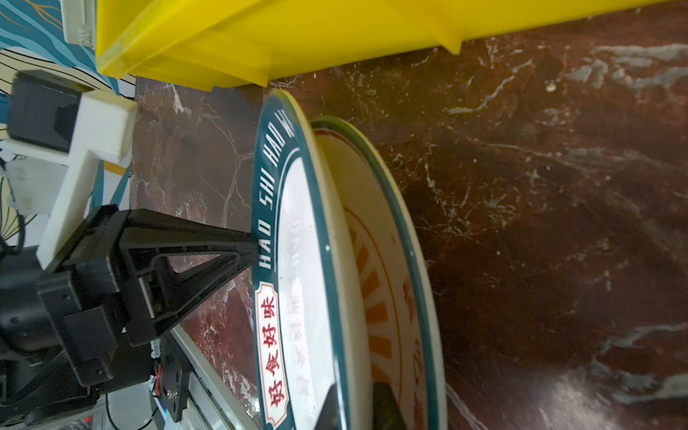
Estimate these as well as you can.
For point (449, 276) versus point (341, 388), closer to the camera is point (341, 388).
The distance from the camera to point (482, 411) is 14 cm.
In this image, the depth of point (290, 158) is roughly 16 cm.
The distance of point (173, 119) from point (147, 170) is about 13 cm.
The camera depth at point (471, 228) is 14 cm.
As the crow flies, point (471, 228) to point (449, 276) is 2 cm.
Between point (147, 170) and point (173, 119), the one lying at greater depth is point (147, 170).
